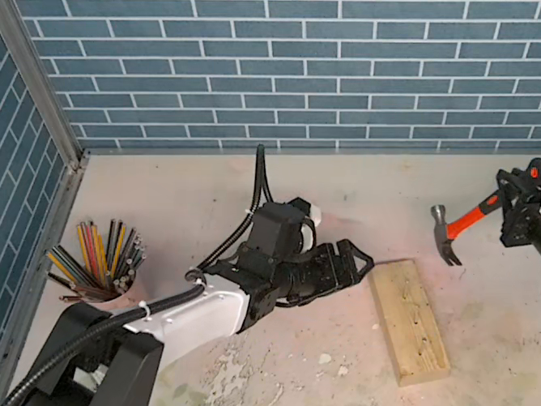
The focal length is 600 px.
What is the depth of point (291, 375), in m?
0.93
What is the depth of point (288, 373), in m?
0.93
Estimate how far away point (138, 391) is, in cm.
47.7
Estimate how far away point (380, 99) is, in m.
1.18
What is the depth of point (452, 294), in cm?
103.6
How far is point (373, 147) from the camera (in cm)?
130.3
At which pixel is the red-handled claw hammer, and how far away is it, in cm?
(445, 231), 91.8 cm
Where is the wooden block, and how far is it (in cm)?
(409, 323), 94.4 cm
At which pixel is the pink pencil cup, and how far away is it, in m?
(94, 292), 0.865 m
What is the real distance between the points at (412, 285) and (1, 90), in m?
0.78
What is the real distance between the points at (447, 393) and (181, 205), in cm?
59.6
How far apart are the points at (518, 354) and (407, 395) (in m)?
0.20
